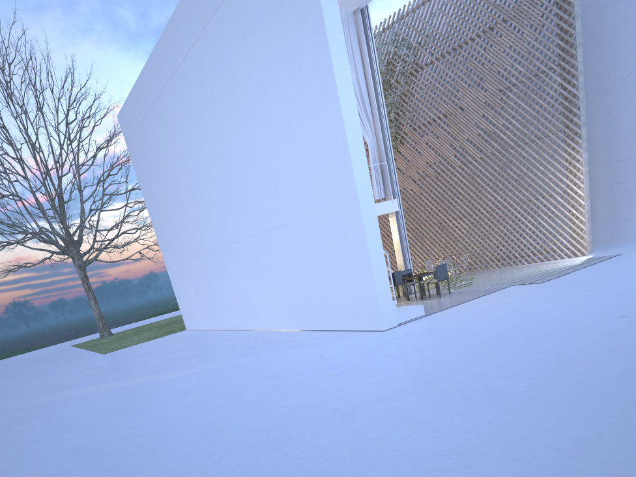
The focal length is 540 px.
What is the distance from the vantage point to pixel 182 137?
32.3ft

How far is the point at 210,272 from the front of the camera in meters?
10.3

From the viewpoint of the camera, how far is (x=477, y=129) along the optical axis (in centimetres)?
957

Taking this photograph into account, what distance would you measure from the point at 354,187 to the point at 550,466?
14.3 feet

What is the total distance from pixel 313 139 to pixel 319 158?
0.20m

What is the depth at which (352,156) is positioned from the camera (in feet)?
20.0

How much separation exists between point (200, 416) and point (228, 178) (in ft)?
16.5

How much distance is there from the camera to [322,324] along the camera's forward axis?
720cm

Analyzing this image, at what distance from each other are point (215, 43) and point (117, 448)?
18.7 feet

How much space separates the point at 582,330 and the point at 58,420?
5.04m

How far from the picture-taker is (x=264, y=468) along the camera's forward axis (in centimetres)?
268

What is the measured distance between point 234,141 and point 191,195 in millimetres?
2233

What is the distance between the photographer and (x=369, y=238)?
610cm

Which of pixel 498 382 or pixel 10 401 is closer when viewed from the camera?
pixel 498 382

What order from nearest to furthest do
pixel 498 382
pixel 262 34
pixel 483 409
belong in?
pixel 483 409 → pixel 498 382 → pixel 262 34

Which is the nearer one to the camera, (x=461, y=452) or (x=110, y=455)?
(x=461, y=452)

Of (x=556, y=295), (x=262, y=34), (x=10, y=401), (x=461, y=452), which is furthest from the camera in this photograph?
(x=10, y=401)

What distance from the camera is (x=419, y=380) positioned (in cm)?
371

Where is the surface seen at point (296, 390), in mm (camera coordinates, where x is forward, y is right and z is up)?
(4291, -175, -1161)

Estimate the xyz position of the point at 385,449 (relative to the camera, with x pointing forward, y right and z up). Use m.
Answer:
(2.57, 0.35, -1.01)

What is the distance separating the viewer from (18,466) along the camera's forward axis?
3.94 m

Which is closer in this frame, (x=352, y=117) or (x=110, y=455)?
(x=110, y=455)

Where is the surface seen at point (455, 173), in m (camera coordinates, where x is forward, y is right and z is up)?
(9.98, 2.28, 0.99)
